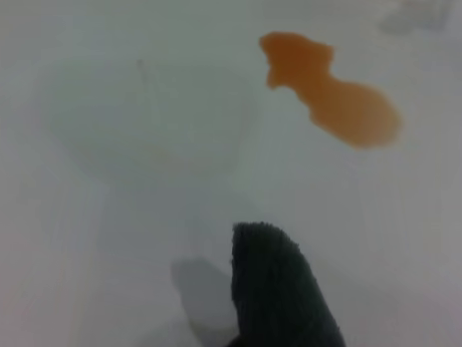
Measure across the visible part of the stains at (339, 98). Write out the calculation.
Physical size ≈ 8.1 cm
Endpoints: (263, 36), (391, 141)
Apparent size = √((391 - 263)² + (141 - 36)²) = 166 px
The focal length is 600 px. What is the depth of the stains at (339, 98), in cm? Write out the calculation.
Distance = focal length × physical size / apparent size = 600 × 8.1 / 166 = 29.3 cm
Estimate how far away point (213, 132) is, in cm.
27.3
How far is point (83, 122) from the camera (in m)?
0.26
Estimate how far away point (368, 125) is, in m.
0.29
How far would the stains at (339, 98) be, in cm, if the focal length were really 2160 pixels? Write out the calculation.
Distance = focal length × physical size / apparent size = 2160 × 8.1 / 166 = 105.4 cm
